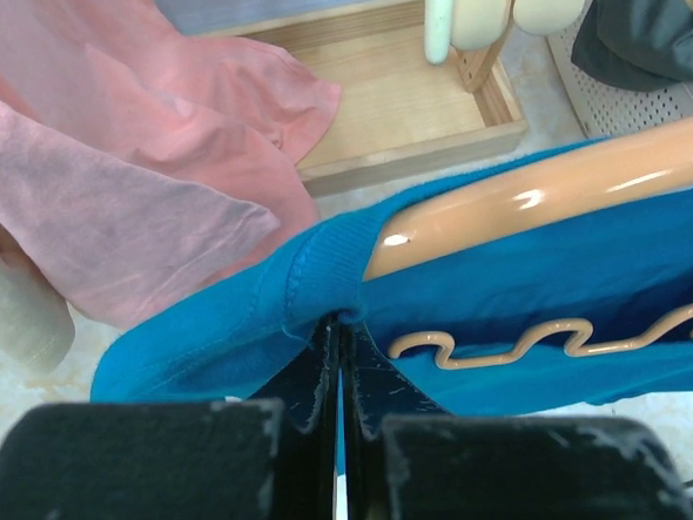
What is the direct line distance between the spot at (x=667, y=176) and the spot at (x=475, y=115) in centimetres? Tell me briefly.
Answer: Best guess: 55.5 centimeters.
If you measured straight from the spot at (x=303, y=379) to the spot at (x=311, y=281) with a ruler, what would you get in centimetres? Tell me briefly.
Answer: About 3.1 centimeters.
Which of these is closer to the viewer: the spot at (x=311, y=281) or the spot at (x=73, y=227)? Tell me briefly.
Answer: Pretty sure it's the spot at (x=311, y=281).
camera to the spot at (x=194, y=234) distance pls
I need it in centimetres. Tell me briefly.
Answer: Estimated at 29.3 centimeters.
Estimate the camera's range to the spot at (x=475, y=115). I need it in centimetres. Tell me briefly.
Answer: 61.5 centimeters, roughly.
Find the distance between the spot at (x=152, y=108) and the camera. I need it in centimetres. Tell me briefly.
Answer: Close to 47.5 centimeters.
How far away from the viewer does the spot at (x=667, y=176) sit in centimetres? Tell me briefly.
Answer: Roughly 9.9 centimeters from the viewpoint.
